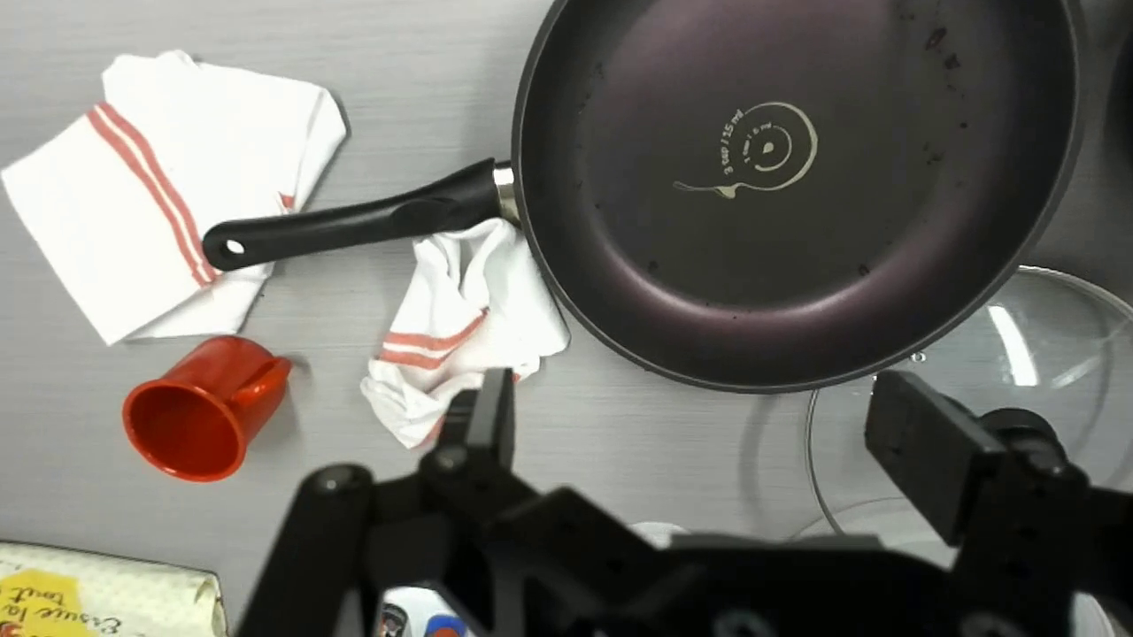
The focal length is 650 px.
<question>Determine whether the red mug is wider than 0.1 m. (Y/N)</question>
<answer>N</answer>
